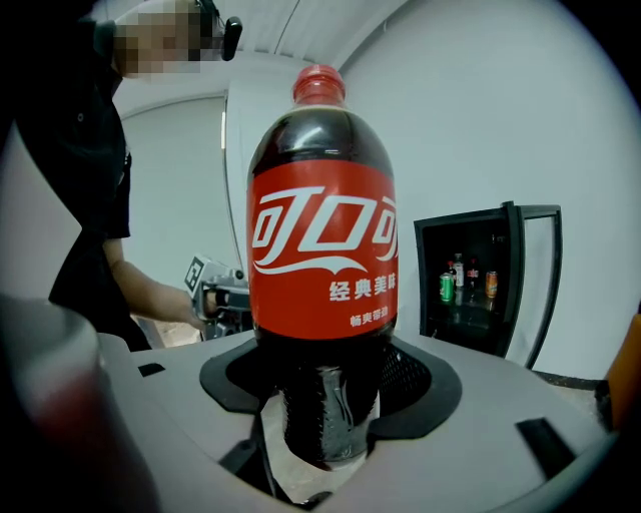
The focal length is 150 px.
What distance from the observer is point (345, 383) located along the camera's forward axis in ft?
0.221

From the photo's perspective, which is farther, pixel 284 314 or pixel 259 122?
pixel 259 122

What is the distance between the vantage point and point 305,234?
2.45 inches

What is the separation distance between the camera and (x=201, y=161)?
2.635 ft

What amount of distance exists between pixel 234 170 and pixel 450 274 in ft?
4.189

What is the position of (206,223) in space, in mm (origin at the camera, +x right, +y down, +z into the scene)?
(-763, -206, 845)

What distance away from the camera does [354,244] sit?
65mm

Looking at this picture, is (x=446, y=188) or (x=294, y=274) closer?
(x=294, y=274)

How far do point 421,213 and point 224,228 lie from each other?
4.241ft

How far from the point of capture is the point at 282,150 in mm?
64

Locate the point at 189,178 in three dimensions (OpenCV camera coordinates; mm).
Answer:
(-913, -525, 777)

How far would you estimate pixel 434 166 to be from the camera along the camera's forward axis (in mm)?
726

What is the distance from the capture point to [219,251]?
88.3 centimetres

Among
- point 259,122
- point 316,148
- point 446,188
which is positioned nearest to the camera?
point 316,148

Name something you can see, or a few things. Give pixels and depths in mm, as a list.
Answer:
- bottle (321, 250): 62 mm

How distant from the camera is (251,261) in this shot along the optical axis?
0.248 ft

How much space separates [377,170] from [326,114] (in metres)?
0.043

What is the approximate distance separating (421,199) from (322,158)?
1.063m
